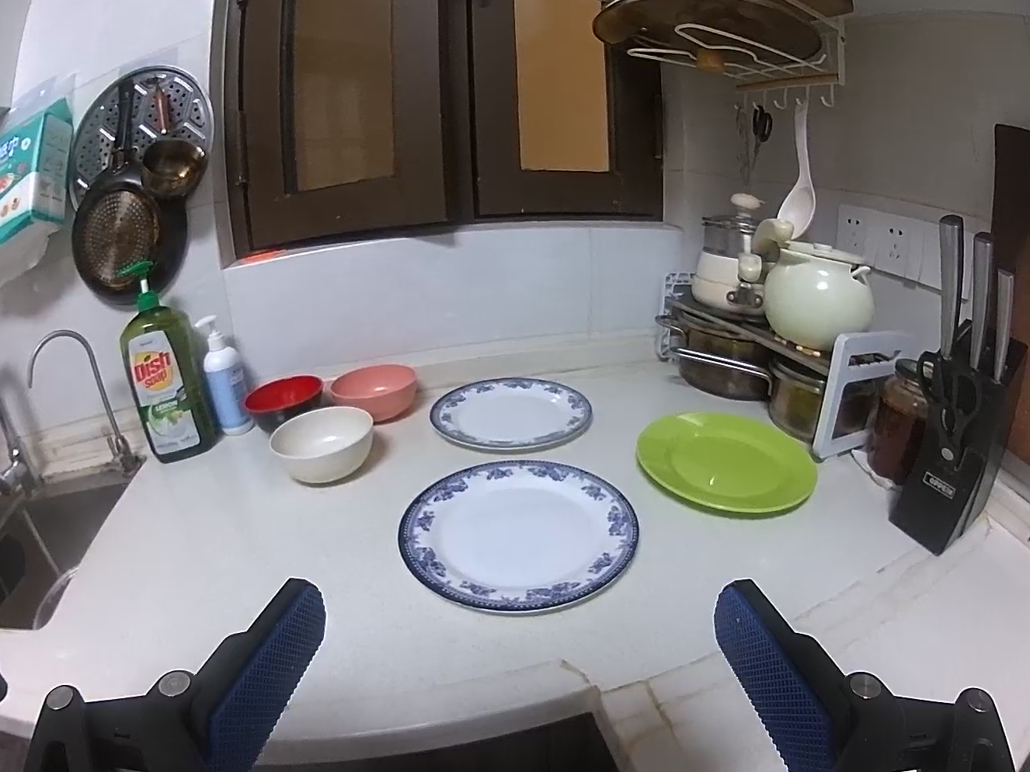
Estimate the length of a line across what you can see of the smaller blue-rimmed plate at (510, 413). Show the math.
True size ≈ 19.9 cm
Opposite edges: (430, 420), (592, 410)
Apparent size = √((592 − 430)² + (420 − 410)²) = 162 px
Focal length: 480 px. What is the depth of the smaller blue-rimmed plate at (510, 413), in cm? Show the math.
Depth = focal length × true size ÷ apparent size = 480 × 19.9 ÷ 162 = 59.0 cm
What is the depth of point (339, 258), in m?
0.583
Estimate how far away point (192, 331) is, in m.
0.518
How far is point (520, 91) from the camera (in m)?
0.588
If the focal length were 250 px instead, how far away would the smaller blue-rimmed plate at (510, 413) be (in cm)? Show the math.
Depth = focal length × true size ÷ apparent size = 250 × 19.9 ÷ 162 = 30.7 cm
